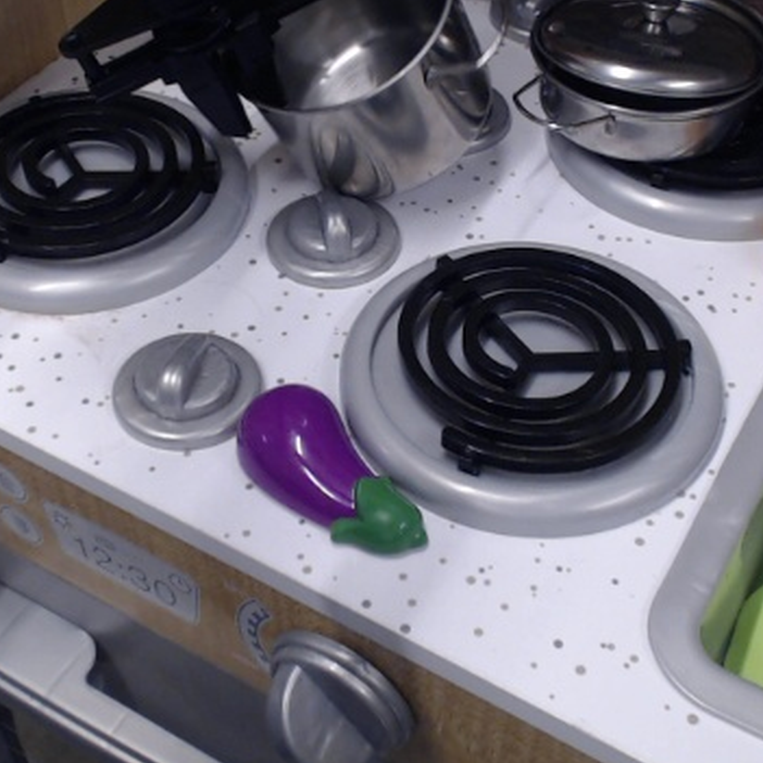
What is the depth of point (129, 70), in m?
0.48
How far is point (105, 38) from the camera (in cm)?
46.9
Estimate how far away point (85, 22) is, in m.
0.48
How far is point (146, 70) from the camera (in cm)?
48.8
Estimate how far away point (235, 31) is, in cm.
48.9
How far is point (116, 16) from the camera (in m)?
0.47
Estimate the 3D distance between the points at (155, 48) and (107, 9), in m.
0.02
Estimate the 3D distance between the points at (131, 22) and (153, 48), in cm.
1.9
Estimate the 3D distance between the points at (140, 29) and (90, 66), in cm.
2.6
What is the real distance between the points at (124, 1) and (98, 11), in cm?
1.0
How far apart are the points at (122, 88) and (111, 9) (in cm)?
2.9
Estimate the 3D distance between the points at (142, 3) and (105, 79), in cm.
3.2
